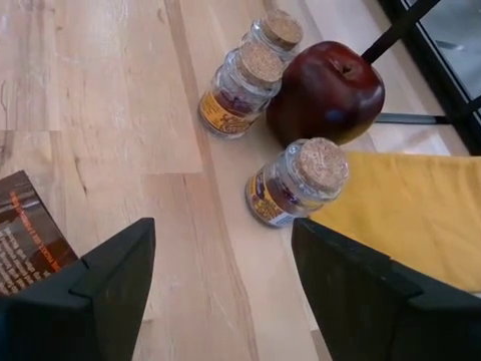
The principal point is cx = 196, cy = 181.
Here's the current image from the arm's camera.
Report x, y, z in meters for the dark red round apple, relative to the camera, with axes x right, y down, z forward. (0.080, -0.044, 0.197)
